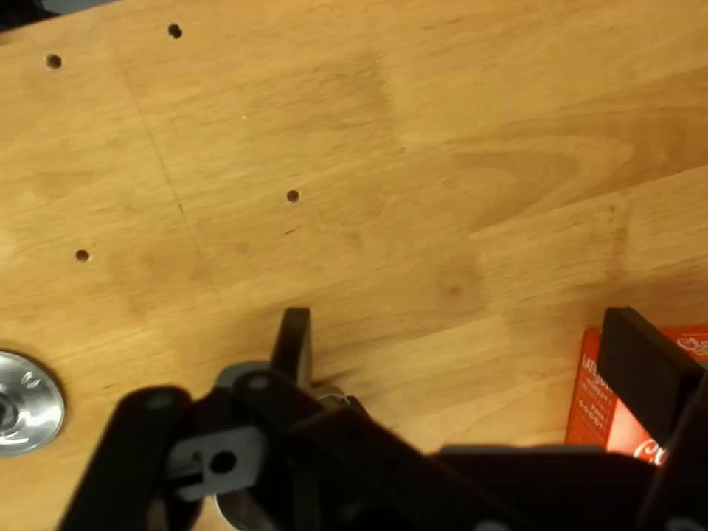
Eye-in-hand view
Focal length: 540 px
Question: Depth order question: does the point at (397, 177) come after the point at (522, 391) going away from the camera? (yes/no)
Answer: no

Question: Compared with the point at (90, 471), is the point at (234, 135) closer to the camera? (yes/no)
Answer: no

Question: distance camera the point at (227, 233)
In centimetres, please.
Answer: 40.4 cm

